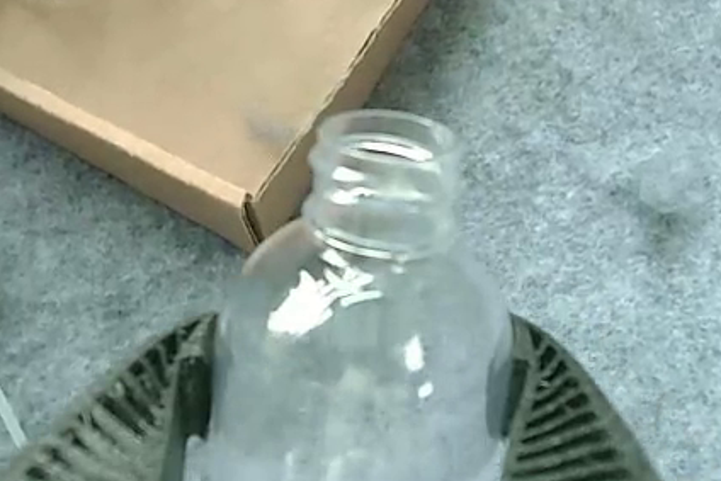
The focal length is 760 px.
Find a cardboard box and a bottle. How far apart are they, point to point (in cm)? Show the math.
Cardboard box: at (191, 87), depth ≈ 25.3 cm
Bottle: at (366, 339), depth ≈ 10.5 cm
Gap in the image plane ≈ 7.3 cm
Depth gap = 25.3 − 10.5 = 14.8 cm
Straight-line distance = √(gap in the image plane² + depth gap²) = √(7.3² + 14.8²) = 16.5 cm
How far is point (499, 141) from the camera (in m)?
0.24
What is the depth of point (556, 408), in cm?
10.1
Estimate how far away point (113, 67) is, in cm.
25.8
